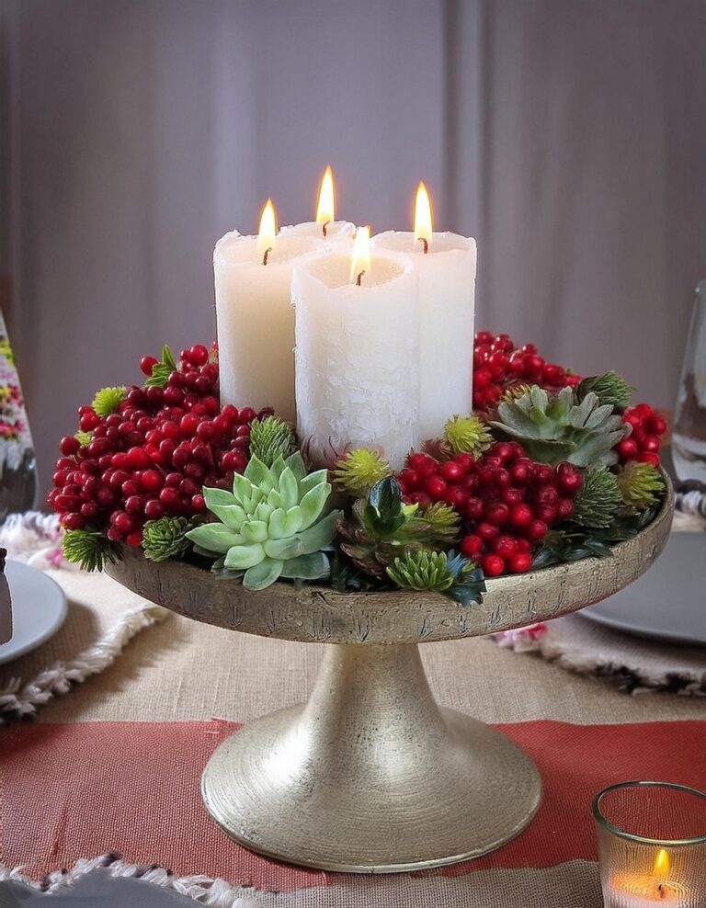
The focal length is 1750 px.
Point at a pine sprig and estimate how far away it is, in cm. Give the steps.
Pixel: (89, 549)
Endpoints: (62, 542), (119, 556)
Apparent span = √((119 - 62)² + (556 - 542)²) = 59 px
Actual span ≈ 3.3 cm
Depth = focal length × actual span / apparent span = 1750 × 3.3 / 59 = 97.9 cm
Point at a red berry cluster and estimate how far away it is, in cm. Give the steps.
Pixel: (152, 453)
Endpoints: (62, 519), (249, 407)
Apparent span = √((249 - 62)² + (519 - 407)²) = 218 px
Actual span ≈ 12.3 cm
Depth = focal length × actual span / apparent span = 1750 × 12.3 / 218 = 98.7 cm
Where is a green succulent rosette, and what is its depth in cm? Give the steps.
Pixel: (270, 523)
Endpoints: (197, 549), (327, 503)
Apparent span = √((327 - 197)² + (549 - 503)²) = 138 px
Actual span ≈ 7.2 cm
Depth = focal length × actual span / apparent span = 1750 × 7.2 / 138 = 91.3 cm
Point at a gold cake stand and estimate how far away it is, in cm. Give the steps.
Pixel: (378, 715)
Endpoints: (203, 775), (658, 554)
Apparent span = √((658 - 203)² + (775 - 554)²) = 506 px
Actual span ≈ 30.1 cm
Depth = focal length × actual span / apparent span = 1750 × 30.1 / 506 = 104.1 cm
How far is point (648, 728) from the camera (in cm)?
114.0
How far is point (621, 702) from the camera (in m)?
1.18
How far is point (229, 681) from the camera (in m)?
1.22
